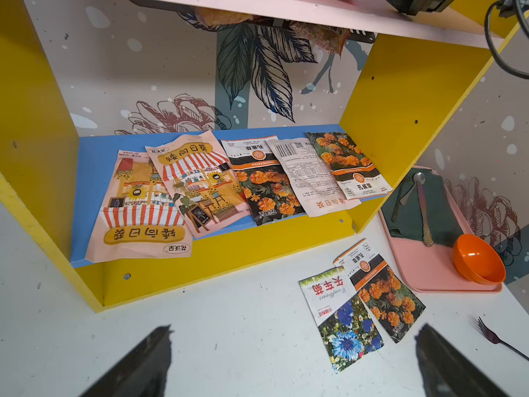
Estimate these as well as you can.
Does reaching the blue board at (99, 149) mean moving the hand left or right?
left
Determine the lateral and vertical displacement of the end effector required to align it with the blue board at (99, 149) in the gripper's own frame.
left by 288 mm, then down by 32 mm
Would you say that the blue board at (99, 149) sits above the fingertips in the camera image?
yes
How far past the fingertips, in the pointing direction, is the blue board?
roughly 303 mm
